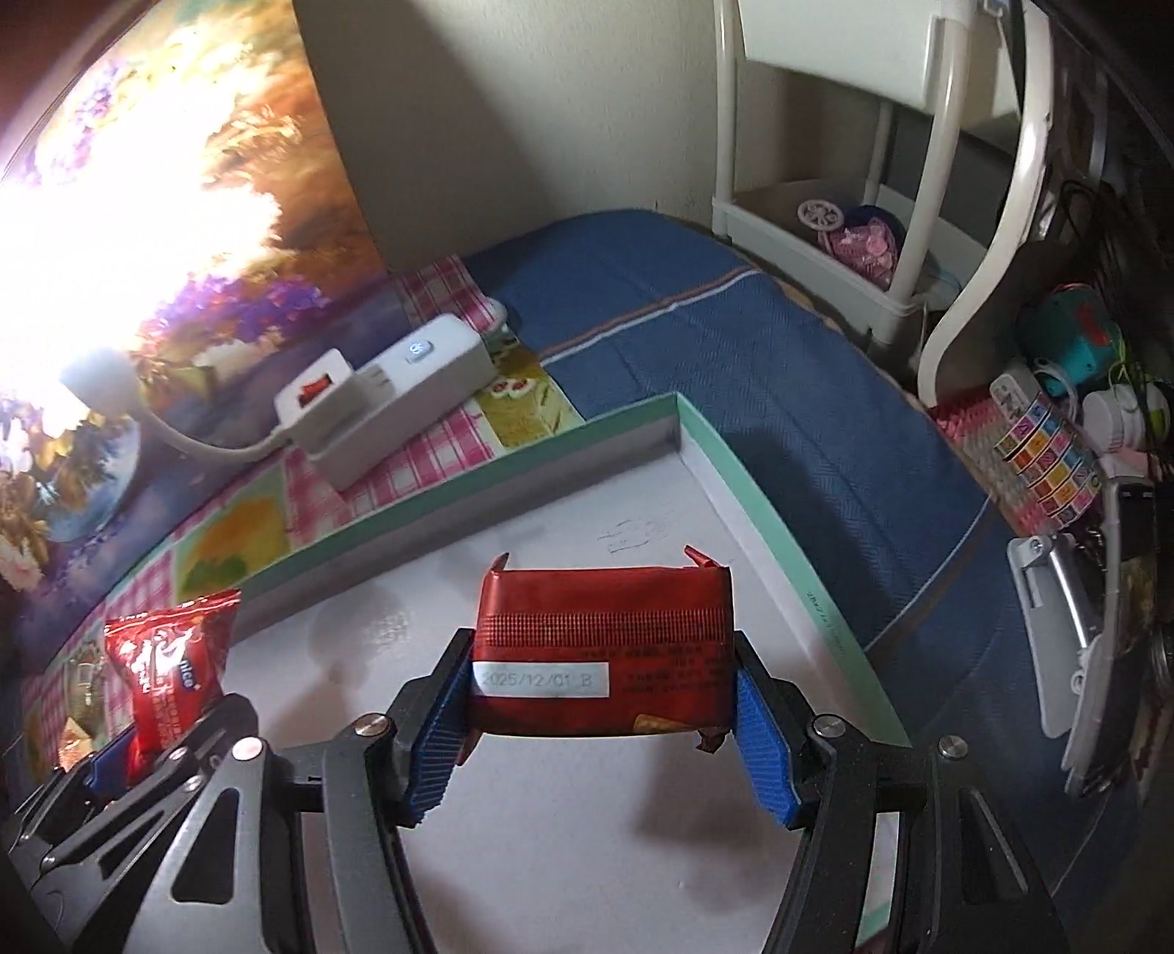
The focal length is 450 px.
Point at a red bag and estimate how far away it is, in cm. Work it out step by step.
Position in the image: (629, 650)
Endpoints: (474, 637), (732, 645)
Apparent size = √((732 − 474)² + (645 − 637)²) = 258 px
Actual size ≈ 6.0 cm
Depth = focal length × actual size / apparent size = 450 × 6.0 / 258 = 10.5 cm
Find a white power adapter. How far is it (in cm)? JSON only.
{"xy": [348, 419], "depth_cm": 20.6}
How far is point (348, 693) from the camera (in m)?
0.168
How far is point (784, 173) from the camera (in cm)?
38.8
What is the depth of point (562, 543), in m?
0.195
